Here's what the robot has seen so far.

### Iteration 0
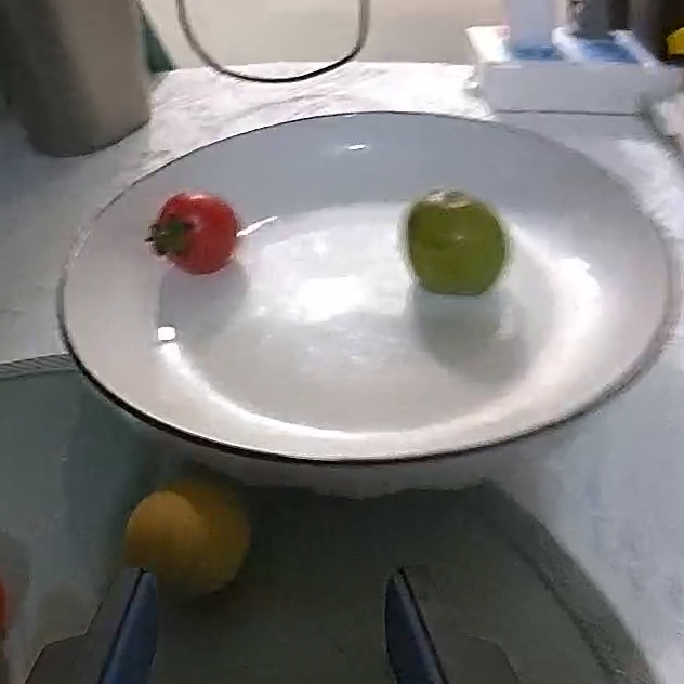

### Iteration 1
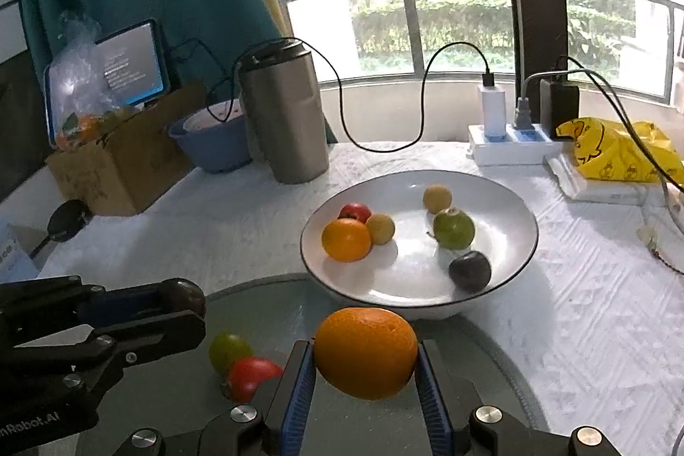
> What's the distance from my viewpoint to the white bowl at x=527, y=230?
The range from the camera to the white bowl at x=527, y=230 is 22.7cm.
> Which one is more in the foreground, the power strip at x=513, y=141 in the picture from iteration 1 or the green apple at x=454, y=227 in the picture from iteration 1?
Of the power strip at x=513, y=141 in the picture from iteration 1 and the green apple at x=454, y=227 in the picture from iteration 1, the lower depth value goes to the green apple.
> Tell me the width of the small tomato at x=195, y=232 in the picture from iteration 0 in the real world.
The width across the small tomato at x=195, y=232 in the picture from iteration 0 works out to 2.9cm.
